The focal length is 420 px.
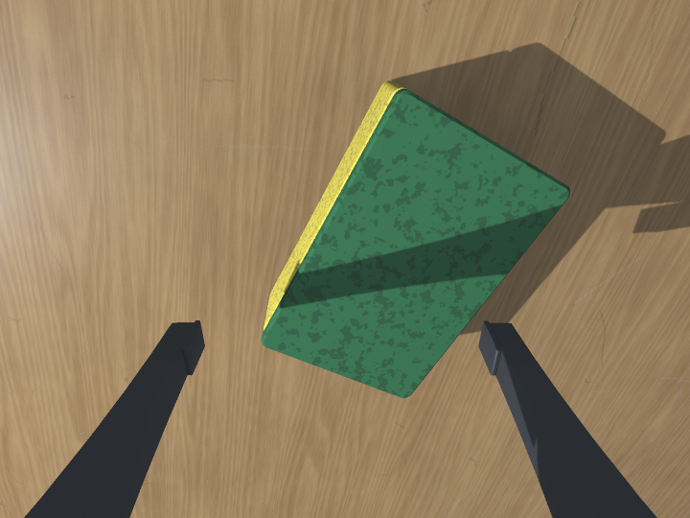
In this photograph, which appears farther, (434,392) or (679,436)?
(679,436)

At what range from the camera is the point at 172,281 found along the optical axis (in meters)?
0.185

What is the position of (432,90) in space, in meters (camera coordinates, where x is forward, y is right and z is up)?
(0.155, 0.032, 0.062)

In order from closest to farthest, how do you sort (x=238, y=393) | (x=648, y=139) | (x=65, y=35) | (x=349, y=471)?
(x=65, y=35)
(x=648, y=139)
(x=238, y=393)
(x=349, y=471)

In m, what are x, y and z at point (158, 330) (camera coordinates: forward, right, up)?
(0.197, -0.087, -0.033)

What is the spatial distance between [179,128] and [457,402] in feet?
0.625

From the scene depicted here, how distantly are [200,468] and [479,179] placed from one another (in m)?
0.221

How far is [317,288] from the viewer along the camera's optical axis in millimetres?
149

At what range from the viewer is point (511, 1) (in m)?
0.143

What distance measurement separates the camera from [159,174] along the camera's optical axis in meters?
0.163

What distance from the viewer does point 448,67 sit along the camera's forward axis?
151mm

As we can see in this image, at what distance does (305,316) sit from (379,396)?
0.093 m

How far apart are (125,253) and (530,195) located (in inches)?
6.29

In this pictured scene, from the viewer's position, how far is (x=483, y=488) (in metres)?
0.265

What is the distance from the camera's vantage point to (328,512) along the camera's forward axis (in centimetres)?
26.8

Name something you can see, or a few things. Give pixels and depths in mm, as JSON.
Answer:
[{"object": "sponge", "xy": [405, 245], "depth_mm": 143}]

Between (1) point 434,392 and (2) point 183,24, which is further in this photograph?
(1) point 434,392

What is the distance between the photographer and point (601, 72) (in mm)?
155
